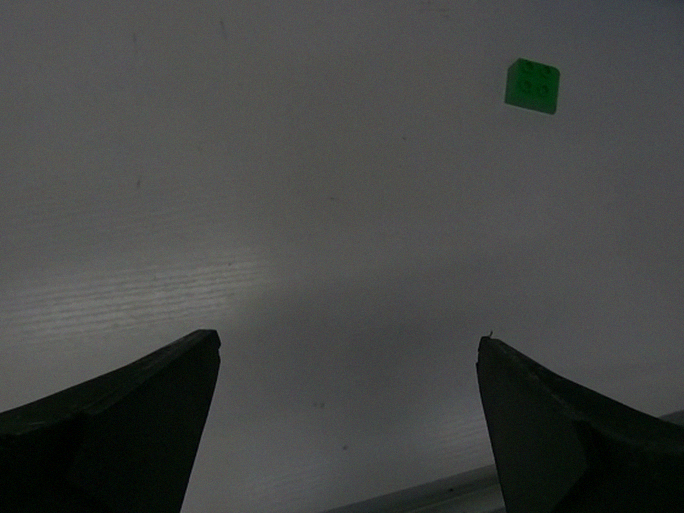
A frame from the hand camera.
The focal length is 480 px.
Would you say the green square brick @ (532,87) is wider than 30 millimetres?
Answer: Yes.
